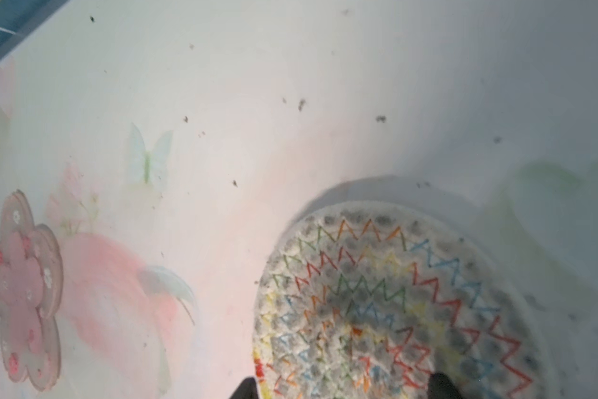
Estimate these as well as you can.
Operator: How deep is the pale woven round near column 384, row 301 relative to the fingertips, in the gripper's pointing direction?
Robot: Around 0.6 inches forward.
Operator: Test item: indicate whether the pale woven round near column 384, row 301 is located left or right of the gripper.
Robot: Right for the pale woven round near column 384, row 301.
